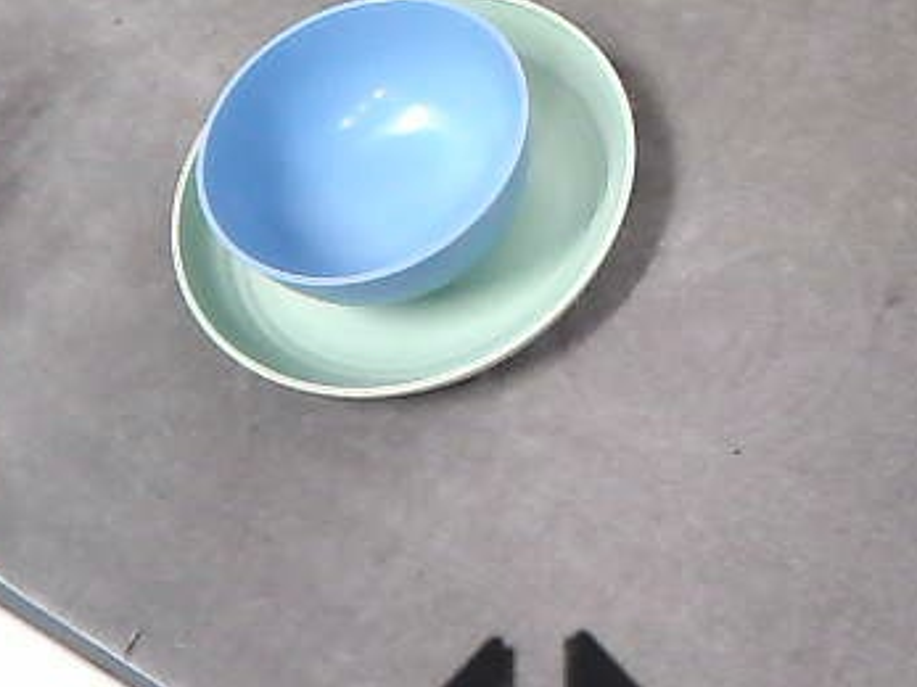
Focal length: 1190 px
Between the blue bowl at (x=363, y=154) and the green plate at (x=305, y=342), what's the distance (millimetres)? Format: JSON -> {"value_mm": 87}
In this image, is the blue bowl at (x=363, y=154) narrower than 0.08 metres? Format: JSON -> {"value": false}
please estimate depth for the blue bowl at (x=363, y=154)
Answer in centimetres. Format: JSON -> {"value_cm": 51.5}
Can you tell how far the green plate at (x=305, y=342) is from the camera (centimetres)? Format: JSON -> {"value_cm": 49.7}
